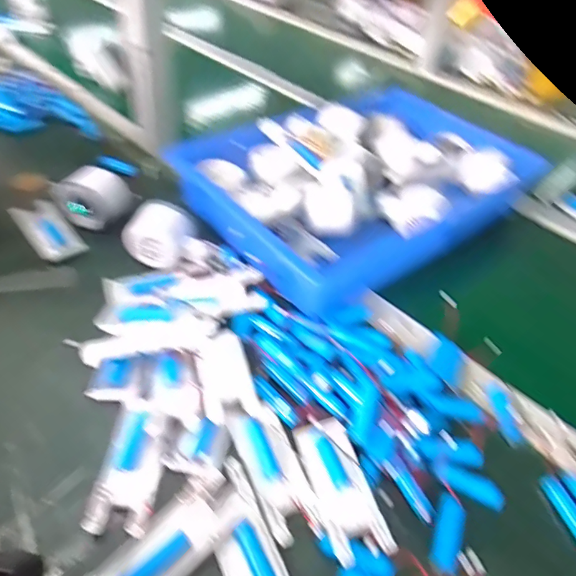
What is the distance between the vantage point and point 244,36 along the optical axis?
50.93 inches

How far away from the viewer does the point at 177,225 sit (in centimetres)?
51.6

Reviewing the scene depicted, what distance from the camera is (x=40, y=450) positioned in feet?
1.225

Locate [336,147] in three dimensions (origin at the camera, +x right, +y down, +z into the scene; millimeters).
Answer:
(65, -190, 629)

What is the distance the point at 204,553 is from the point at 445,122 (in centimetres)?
65.0

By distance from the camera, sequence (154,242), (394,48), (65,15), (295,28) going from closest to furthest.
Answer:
(154,242), (394,48), (295,28), (65,15)

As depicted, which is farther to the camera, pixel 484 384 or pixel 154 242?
pixel 154 242

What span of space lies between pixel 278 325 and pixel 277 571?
21.3 centimetres

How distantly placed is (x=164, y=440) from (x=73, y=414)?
8.4cm

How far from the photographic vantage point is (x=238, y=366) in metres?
0.421

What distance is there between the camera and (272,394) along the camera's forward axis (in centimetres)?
40.9

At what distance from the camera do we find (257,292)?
0.473 metres

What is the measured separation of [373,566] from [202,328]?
23.7 centimetres

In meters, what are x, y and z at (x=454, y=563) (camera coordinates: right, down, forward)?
(0.116, 0.193, 0.325)

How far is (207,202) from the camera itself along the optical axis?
542mm

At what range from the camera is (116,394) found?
402 mm

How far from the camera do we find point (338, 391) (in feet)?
1.335

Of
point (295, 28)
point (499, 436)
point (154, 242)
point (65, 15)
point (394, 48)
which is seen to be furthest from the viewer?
point (65, 15)

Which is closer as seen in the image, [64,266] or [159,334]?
[159,334]

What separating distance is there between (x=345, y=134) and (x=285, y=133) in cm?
8.8

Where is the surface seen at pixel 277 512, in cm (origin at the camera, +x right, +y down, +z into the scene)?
(-0.8, 16.7, 34.6)

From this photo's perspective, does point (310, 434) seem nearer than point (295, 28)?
Yes

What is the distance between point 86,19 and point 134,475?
148.9 cm
